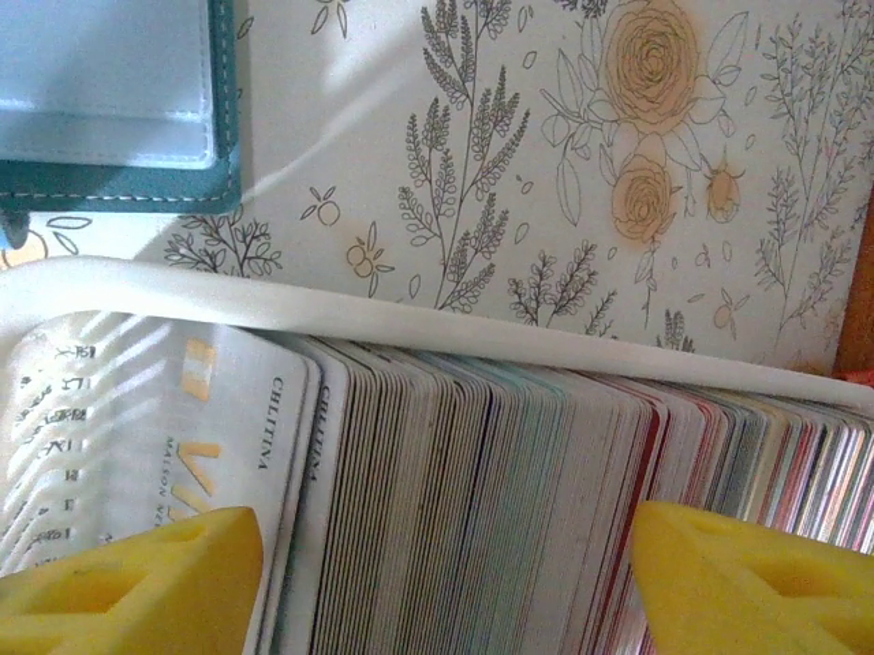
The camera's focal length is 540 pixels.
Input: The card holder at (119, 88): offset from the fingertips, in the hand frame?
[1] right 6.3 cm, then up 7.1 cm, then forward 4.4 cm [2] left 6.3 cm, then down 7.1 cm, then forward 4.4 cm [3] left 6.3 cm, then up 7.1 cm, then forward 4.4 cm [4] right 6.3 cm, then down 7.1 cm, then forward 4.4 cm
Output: 3
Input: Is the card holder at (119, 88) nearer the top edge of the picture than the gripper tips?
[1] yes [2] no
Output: 1
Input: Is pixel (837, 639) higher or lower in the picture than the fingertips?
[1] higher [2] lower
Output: 2
